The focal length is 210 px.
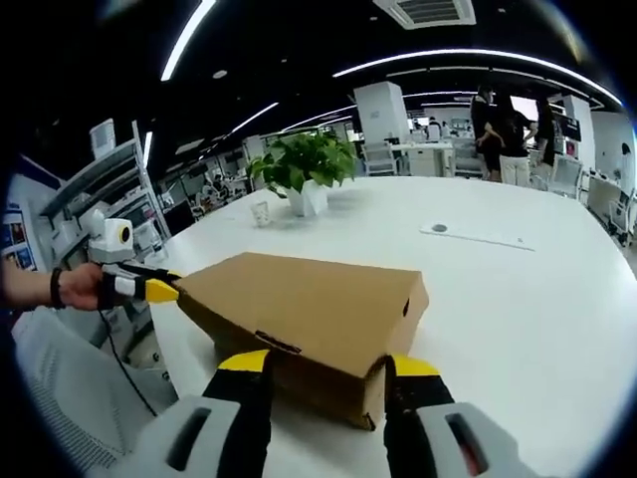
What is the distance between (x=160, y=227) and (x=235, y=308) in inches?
93.03

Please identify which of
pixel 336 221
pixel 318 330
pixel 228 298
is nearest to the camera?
pixel 318 330

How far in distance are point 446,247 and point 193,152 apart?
22.907ft

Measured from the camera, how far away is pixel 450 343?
0.21 m

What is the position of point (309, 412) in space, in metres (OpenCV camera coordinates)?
(-0.020, 0.174, 0.185)

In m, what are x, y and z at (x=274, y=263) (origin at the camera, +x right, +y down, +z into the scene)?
(-0.067, 0.010, 0.259)

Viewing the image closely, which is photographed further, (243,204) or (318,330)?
(243,204)

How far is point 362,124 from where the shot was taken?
4.82m

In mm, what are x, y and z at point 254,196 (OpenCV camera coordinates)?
(-584, -473, 1564)

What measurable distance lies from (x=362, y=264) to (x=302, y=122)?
6527mm

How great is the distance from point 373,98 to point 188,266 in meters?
5.77

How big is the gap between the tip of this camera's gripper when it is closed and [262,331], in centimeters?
5.5

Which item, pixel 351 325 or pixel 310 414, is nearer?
pixel 351 325

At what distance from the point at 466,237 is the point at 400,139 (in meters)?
5.32

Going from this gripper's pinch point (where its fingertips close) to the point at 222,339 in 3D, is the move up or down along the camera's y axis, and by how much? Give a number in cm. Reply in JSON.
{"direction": "down", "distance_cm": 3.2}

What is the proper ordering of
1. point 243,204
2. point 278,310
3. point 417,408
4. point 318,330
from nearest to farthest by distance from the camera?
point 417,408 → point 318,330 → point 278,310 → point 243,204

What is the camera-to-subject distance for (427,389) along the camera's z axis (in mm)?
64

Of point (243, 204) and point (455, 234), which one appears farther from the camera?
point (243, 204)

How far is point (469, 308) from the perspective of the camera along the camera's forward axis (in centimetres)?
24.9

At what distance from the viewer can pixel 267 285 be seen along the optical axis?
19.8 centimetres

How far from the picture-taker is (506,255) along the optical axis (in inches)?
12.20

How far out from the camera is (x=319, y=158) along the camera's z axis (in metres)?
0.63

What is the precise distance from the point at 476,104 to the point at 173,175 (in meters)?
7.17

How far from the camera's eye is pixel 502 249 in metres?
0.33

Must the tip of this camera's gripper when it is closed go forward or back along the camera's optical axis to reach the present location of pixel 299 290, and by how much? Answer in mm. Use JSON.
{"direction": "forward", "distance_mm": 52}

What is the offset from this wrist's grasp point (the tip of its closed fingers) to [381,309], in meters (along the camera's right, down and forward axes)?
(0.027, -0.018, 0.013)

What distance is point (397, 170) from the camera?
10.015 feet
